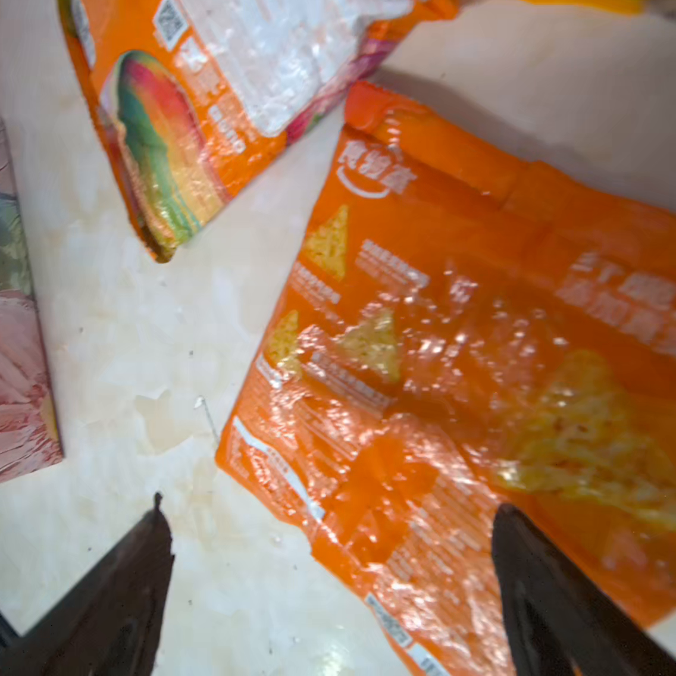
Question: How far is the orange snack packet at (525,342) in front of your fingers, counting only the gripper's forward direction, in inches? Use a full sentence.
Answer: Only counting the approach direction, the orange snack packet at (525,342) is forward of the fingertip plane by 0.7in.

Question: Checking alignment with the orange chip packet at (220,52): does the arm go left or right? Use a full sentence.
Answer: To reach the orange chip packet at (220,52), the hand has to go left.

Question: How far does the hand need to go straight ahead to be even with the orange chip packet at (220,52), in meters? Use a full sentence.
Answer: Depth-wise, along the approach, the orange chip packet at (220,52) lies in front of the fingers by 0.086m.

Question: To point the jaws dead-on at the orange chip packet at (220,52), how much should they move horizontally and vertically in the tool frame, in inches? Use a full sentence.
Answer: The alignment correction needed for the orange chip packet at (220,52) in the gripper's frame is 1.3in to the left and 3.8in up.

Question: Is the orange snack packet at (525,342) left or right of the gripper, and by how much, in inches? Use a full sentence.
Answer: The lateral offset of the orange snack packet at (525,342) from the gripper fingertips is 1.9in to the right.

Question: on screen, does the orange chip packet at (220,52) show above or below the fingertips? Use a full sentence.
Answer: In the picture, the orange chip packet at (220,52) is above the fingertips.

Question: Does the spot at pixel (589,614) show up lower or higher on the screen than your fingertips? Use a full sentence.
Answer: In the picture, the spot at pixel (589,614) appears lower than the fingertips.

